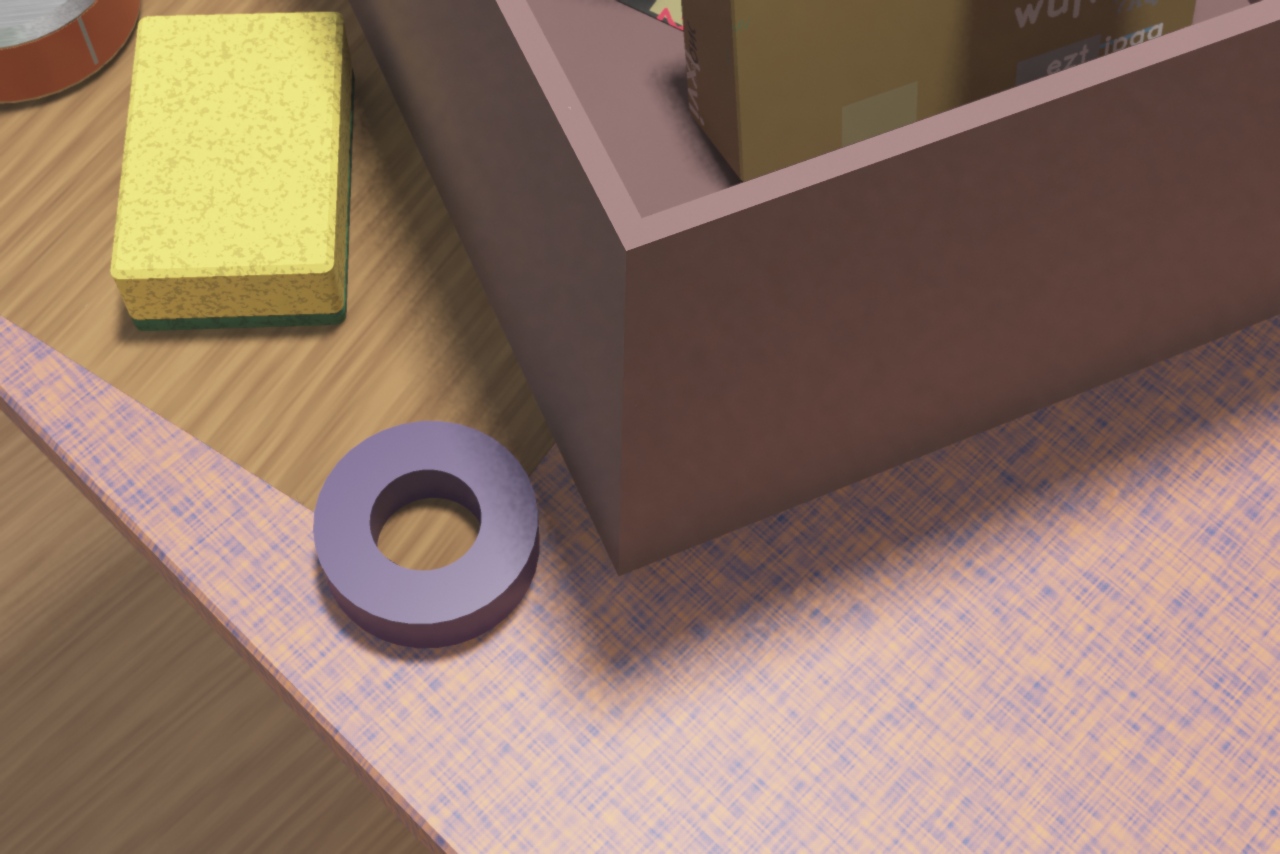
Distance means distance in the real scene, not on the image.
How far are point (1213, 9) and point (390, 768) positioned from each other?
1.275 ft

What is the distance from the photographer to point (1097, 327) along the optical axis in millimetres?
497

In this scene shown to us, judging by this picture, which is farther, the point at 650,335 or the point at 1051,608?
the point at 1051,608

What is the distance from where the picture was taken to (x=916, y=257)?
412mm

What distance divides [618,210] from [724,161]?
0.220m

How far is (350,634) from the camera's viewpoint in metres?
0.495

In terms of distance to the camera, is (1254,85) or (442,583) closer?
(1254,85)

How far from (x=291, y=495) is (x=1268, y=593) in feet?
0.957

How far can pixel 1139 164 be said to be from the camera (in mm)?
420

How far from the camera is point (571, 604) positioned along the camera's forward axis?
19.71 inches

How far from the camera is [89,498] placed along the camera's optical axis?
1.766 ft

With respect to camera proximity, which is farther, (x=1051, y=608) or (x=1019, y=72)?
(x=1019, y=72)

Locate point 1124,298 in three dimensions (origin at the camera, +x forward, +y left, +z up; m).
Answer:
(0.488, -0.138, 0.036)

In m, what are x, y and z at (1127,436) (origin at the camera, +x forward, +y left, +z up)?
(0.531, -0.151, -0.003)

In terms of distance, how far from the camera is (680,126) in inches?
22.83

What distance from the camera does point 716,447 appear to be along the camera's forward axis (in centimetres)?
45.7

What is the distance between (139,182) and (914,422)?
0.247 m

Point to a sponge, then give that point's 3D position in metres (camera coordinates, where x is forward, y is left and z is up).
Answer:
[237, 173], at (0.530, 0.124, 0.078)
